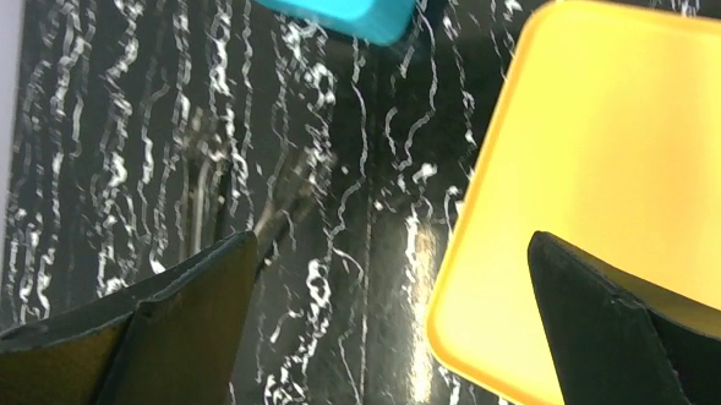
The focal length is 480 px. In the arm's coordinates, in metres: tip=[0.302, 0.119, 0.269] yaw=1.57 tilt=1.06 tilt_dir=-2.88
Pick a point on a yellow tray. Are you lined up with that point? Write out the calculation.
Yellow tray: pixel (634, 138)
Going straight down, the gripper lands at: (531, 242)
Offset right in the image ≈ 0.078 m
Offset up in the image ≈ 0.074 m
Image right, in the arm's axes = (cos(yaw), sin(yaw)) = (cos(1.57), sin(1.57)) = (0.001, 1.000)
Image up, in the arm's axes = (-sin(yaw), cos(yaw)) = (-1.000, 0.001)
Move = offset right · image right + offset up · image up = 0.078 · (0.001, 1.000) + 0.074 · (-1.000, 0.001) = (-0.074, 0.078) m
Target = tip + move = (0.302, 0.119) + (-0.074, 0.078) = (0.228, 0.197) m
Distance to move = √((-0.074)² + 0.078²) = 0.108 m
Lined up (within 0.02 m)? 0.108 ≥ 0.02, so no
